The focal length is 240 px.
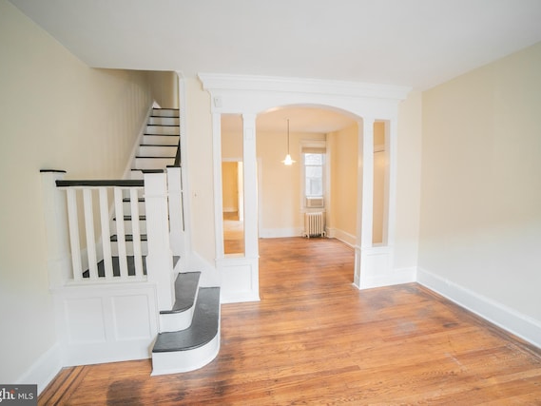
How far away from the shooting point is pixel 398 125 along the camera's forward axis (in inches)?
135

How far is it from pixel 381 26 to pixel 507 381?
2971 mm

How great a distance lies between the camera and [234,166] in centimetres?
1148

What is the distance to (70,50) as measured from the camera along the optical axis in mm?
2359

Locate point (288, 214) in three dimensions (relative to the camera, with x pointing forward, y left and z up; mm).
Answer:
(6790, -520, -324)

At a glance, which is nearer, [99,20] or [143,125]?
[99,20]

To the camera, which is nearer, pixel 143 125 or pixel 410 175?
pixel 410 175

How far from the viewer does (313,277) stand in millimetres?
3902

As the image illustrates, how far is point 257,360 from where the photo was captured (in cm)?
211

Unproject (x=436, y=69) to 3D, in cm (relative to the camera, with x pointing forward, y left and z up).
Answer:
(274, -191, 152)

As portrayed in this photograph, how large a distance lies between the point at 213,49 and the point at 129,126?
1.98 m

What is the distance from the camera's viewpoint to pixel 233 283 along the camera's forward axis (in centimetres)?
315

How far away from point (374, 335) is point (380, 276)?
49.8 inches

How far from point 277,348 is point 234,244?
3751mm

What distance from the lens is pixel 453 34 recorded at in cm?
207

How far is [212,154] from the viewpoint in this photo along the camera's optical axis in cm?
300

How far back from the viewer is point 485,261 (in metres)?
2.69

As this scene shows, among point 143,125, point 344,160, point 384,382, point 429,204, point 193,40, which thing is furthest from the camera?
point 344,160

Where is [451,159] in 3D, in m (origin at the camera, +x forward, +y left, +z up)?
(3.04, -2.31, 0.56)

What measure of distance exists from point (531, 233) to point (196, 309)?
134 inches

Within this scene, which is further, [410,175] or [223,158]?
[223,158]

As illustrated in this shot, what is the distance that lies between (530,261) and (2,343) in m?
4.33

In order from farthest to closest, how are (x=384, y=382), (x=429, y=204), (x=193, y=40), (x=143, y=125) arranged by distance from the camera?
1. (x=143, y=125)
2. (x=429, y=204)
3. (x=193, y=40)
4. (x=384, y=382)
